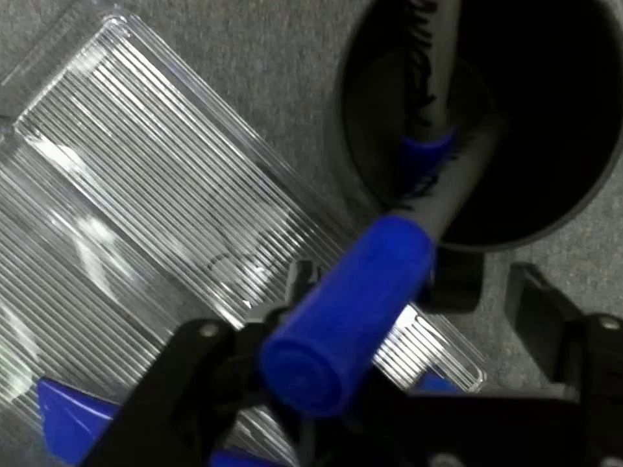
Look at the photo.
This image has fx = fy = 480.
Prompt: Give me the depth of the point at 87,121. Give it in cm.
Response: 22 centimeters

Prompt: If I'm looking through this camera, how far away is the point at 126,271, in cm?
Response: 23 centimeters

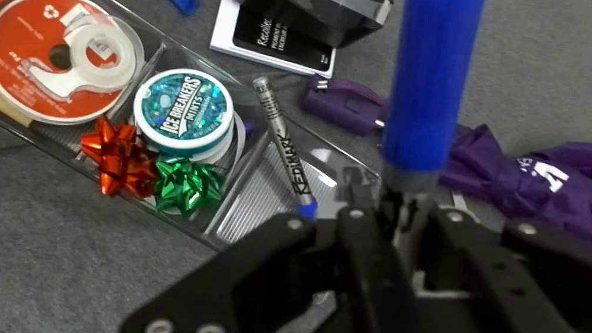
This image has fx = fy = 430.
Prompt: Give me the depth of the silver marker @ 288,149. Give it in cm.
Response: 37 centimeters

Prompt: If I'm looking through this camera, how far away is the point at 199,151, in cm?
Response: 35 centimeters

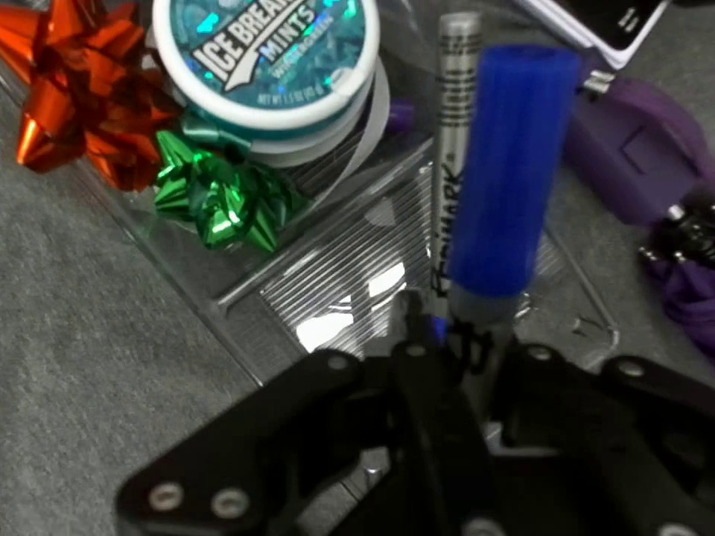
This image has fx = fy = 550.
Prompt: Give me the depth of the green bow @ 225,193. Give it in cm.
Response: 20 centimeters

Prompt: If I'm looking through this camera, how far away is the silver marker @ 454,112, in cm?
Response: 19 centimeters

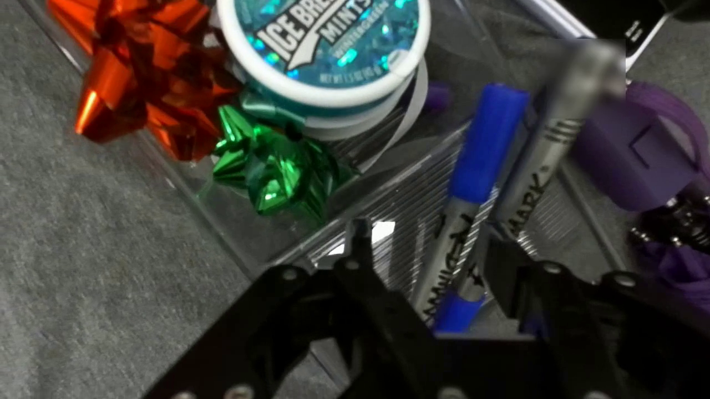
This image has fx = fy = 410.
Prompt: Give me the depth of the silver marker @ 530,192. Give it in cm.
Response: 16 centimeters

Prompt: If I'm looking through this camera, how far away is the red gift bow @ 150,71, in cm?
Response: 13 centimeters

